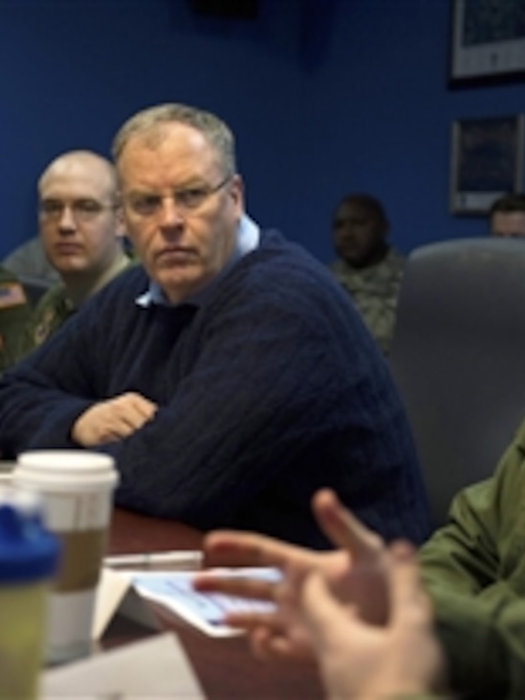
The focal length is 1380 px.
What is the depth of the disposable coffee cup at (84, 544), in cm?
110.3
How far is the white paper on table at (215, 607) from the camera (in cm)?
141.7
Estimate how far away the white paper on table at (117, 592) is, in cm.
129.2
